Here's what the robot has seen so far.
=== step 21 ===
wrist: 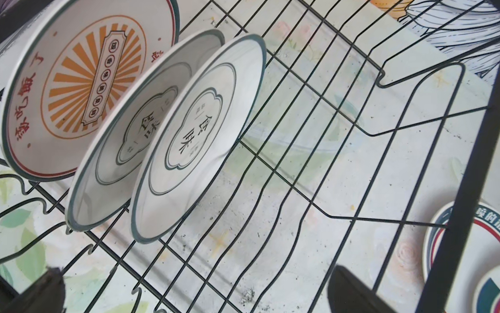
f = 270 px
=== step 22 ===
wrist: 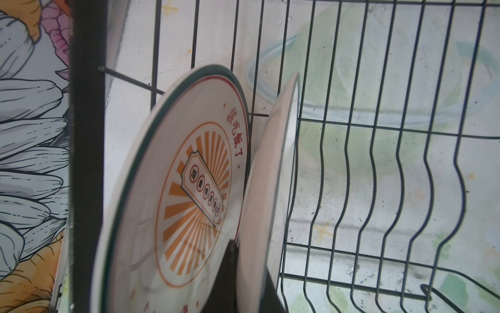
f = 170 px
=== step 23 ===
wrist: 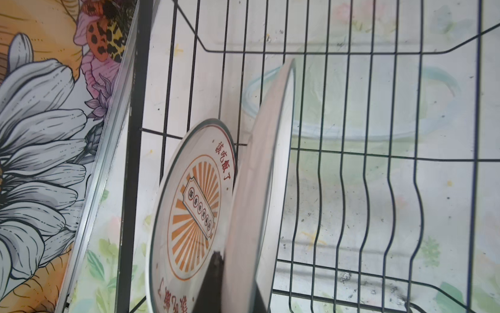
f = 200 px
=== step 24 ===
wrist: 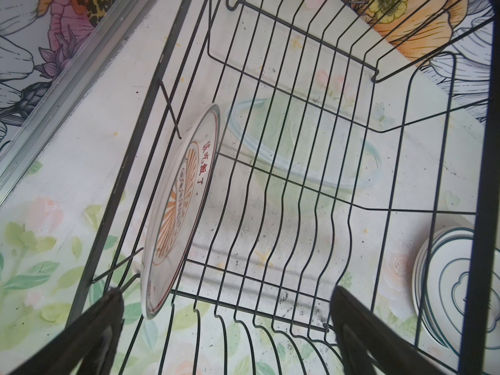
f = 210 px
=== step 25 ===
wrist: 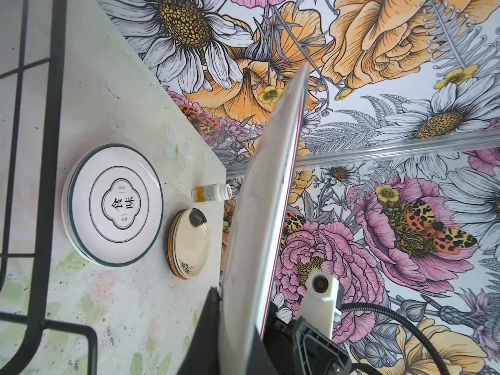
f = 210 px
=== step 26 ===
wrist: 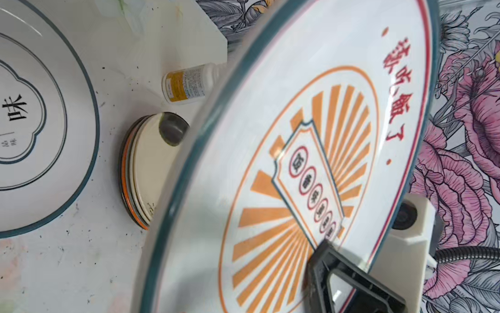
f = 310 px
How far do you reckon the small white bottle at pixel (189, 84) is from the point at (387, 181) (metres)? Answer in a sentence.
The straight-line distance between the small white bottle at pixel (189, 84) and the point at (387, 181) is 0.348m.
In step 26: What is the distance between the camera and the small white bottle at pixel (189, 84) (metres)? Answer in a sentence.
Measured from the camera, the small white bottle at pixel (189, 84) is 0.464m away.
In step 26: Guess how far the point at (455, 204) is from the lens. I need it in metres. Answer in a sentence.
From where the picture was taken, the point at (455, 204) is about 0.592m away.
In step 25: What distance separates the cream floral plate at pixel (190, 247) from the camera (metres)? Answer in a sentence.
Seen from the camera, the cream floral plate at pixel (190, 247) lies at a depth of 0.514m.
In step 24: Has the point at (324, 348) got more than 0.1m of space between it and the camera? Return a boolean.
True
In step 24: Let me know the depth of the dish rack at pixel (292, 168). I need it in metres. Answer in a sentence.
The camera sees the dish rack at pixel (292, 168) at a depth of 0.326m.
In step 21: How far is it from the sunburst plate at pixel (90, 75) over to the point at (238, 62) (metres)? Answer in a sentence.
The actual distance between the sunburst plate at pixel (90, 75) and the point at (238, 62) is close to 0.117m.
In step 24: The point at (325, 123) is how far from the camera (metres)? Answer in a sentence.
Seen from the camera, the point at (325, 123) lies at a depth of 0.348m.
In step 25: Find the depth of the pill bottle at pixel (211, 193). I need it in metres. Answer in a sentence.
The depth of the pill bottle at pixel (211, 193) is 0.569m.
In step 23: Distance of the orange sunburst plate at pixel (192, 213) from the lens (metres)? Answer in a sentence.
The depth of the orange sunburst plate at pixel (192, 213) is 0.164m.
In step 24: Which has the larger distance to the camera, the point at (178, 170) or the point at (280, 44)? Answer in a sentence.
Of the point at (178, 170) and the point at (280, 44), the one with the larger depth is the point at (280, 44).
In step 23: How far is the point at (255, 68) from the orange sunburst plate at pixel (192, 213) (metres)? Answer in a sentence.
In the real scene, the point at (255, 68) and the orange sunburst plate at pixel (192, 213) are separated by 0.207m, point to point.
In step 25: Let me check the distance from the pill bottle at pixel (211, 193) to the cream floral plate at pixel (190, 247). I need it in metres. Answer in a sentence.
The pill bottle at pixel (211, 193) and the cream floral plate at pixel (190, 247) sit about 0.142m from each other.
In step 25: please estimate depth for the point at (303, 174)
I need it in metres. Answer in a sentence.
In camera coordinates, the point at (303, 174) has a depth of 0.843m.
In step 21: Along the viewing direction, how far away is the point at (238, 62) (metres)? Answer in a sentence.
By my estimate, the point at (238, 62) is 0.213m from the camera.
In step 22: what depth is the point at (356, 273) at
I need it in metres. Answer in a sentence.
Looking through the camera, the point at (356, 273) is about 0.220m away.
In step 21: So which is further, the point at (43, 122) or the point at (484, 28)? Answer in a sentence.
As for the point at (43, 122) and the point at (484, 28), the farther away is the point at (484, 28).
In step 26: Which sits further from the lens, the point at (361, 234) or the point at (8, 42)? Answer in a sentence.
Depth comparison of the point at (8, 42) and the point at (361, 234): the farther is the point at (8, 42).
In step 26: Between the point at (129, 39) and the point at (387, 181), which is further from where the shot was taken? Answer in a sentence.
Comparing the point at (387, 181) with the point at (129, 39), the object at greater depth is the point at (129, 39).
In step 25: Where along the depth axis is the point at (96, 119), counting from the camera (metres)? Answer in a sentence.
The range from the camera to the point at (96, 119) is 0.319m.
